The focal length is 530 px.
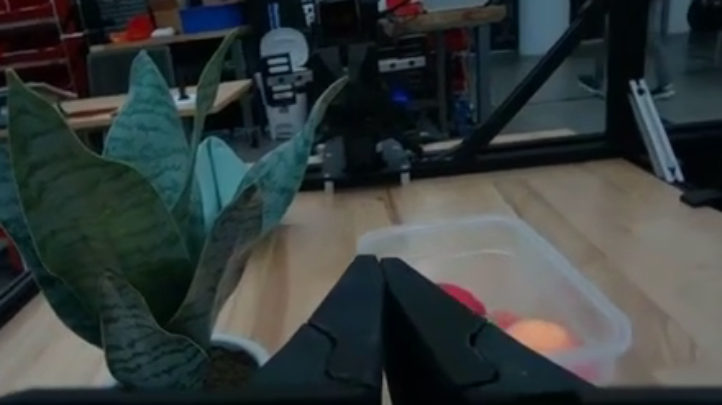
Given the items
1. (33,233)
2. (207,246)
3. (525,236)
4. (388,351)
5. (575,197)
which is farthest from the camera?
(575,197)

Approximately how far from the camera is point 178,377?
9.57 inches

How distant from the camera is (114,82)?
2.711 m

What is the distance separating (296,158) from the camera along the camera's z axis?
0.825 ft

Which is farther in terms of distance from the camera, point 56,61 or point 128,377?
point 56,61

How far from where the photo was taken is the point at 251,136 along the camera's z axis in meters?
3.532

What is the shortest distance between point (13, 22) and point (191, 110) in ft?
8.306

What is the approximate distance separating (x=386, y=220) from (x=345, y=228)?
0.051m

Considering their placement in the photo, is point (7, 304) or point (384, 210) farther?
point (384, 210)

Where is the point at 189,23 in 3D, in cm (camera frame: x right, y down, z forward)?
(-119.3, -124.0, 360.1)

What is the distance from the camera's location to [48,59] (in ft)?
11.623

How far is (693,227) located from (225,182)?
50.3 cm

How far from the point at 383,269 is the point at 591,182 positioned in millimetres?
670

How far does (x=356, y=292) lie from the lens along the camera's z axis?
0.087 metres

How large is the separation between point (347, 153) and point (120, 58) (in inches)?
95.10

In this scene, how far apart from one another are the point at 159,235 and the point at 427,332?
0.516 feet

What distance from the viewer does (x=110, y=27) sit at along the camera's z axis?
3655 millimetres

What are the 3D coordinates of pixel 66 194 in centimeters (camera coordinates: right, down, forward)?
(-10.0, -0.3, 17.4)

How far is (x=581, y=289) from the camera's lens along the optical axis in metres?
0.302

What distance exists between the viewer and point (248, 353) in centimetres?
29.7

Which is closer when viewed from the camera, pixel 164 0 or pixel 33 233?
pixel 33 233

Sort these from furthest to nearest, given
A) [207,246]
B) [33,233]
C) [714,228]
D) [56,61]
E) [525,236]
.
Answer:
1. [56,61]
2. [714,228]
3. [525,236]
4. [207,246]
5. [33,233]

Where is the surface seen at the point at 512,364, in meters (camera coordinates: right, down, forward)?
(0.018, 0.019, 0.065)
